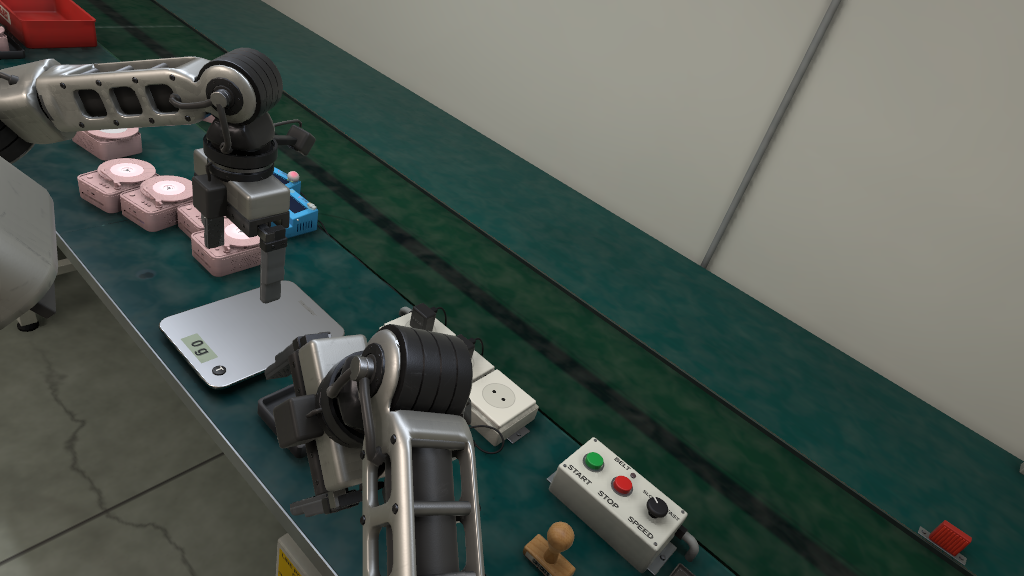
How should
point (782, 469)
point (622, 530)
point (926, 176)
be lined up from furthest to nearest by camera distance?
point (926, 176) > point (782, 469) > point (622, 530)

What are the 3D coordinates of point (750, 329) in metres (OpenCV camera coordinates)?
(0.501, 0.087, 1.334)

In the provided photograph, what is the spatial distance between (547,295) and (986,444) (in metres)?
0.879

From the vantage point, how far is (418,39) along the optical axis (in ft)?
6.351

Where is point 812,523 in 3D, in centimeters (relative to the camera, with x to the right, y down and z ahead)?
(45.0, 35.2, 95.1)

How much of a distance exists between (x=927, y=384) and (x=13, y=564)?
1.929 metres

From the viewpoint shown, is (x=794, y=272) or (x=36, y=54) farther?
(x=36, y=54)

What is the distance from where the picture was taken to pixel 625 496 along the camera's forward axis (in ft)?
2.704

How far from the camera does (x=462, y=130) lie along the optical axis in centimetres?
182.4

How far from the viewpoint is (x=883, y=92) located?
1.189 m

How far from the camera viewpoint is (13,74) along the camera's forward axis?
62.3cm

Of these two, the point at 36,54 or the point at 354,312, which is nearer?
the point at 354,312

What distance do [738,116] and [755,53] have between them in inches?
5.12

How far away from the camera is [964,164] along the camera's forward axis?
1.141 metres

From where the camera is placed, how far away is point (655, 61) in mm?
1463

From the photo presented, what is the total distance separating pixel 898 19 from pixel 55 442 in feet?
6.781

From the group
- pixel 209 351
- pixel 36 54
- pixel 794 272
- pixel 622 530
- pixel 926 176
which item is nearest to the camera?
pixel 622 530

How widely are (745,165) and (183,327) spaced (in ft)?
3.763

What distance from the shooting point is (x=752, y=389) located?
1168 mm

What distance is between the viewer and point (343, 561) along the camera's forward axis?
0.723m

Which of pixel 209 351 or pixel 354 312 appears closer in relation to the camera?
pixel 209 351

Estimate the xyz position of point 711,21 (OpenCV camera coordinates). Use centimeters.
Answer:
(42.5, -56.8, 135.5)

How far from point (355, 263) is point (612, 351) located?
1.654ft
